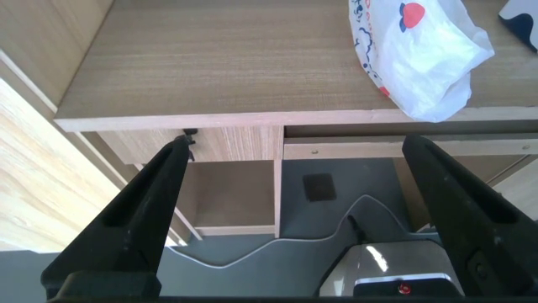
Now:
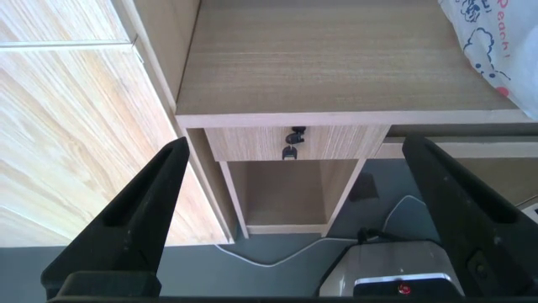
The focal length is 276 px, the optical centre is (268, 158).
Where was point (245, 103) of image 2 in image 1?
[125, 106]
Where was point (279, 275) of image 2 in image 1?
[230, 276]
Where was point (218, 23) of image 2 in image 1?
[123, 27]
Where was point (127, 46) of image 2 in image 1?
out of view
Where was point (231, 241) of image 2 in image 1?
[183, 243]
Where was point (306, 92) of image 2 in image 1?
[189, 94]
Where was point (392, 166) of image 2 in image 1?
[349, 166]
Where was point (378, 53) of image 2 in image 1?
[274, 54]
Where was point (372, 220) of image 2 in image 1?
[327, 220]
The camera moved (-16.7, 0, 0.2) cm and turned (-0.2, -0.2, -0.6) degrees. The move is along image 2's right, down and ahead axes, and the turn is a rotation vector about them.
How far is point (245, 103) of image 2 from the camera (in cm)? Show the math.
Match in image 1: (125, 106)
Lens distortion: small
Without the rotation = (125, 106) rotated by (0.2, 0.2, 0.6) degrees = (127, 104)
Shift in x = 127 - 245 = -118 px
Pixels from centre = 127 - 268 = -141 px
Depth = (focal length * move right - pixels from centre * move ahead) / shift = (276 * (-16.7) - (-141) * 0.2) / (-118) = (-4609.2 - (-28.2)) / (-118) = -4581 / (-118) = 38.8 cm
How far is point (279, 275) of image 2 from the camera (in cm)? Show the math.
Match in image 1: (230, 276)
Lens distortion: small
Without the rotation = (230, 276) rotated by (0.2, 0.2, 0.6) degrees = (230, 274)
Shift in x = 230 - 279 = -49 px
Pixels from centre = 230 - 268 = -38 px
Depth = (focal length * move right - pixels from centre * move ahead) / shift = (276 * (-16.7) - (-38) * 0.2) / (-49) = (-4609.2 - (-7.6)) / (-49) = -4601.6 / (-49) = 93.9 cm
